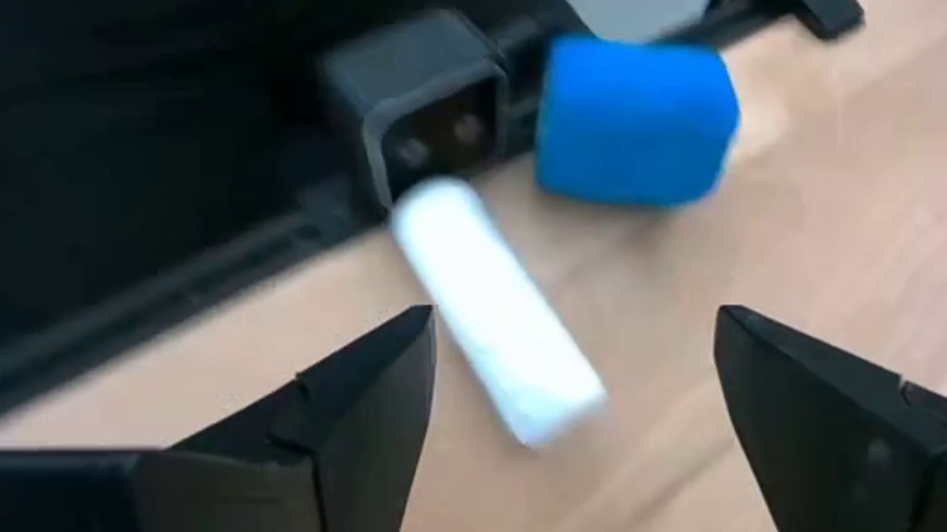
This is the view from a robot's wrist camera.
On which side, left or right, of the fingers is the blue roll at 637,124?
Answer:
right
Check whether the end effector's approach axis comes within 4 centimetres of the white tube at 535,372. Reply YES or NO.
Answer:
YES
How far ahead of the fingertips, in the direction they point, is the white tube at 535,372, in cm? A rough figure will do.
Answer:
roughly 3 centimetres
by how far is the blue roll at 637,124 above or below the gripper axis in the wrist cam image
Measure in cm. A rough figure will do.
Answer:
2 centimetres up
Along the tool's pointing axis, how far past the tip is the blue roll at 637,124, in cm? A rough figure will do.
Answer:
roughly 8 centimetres
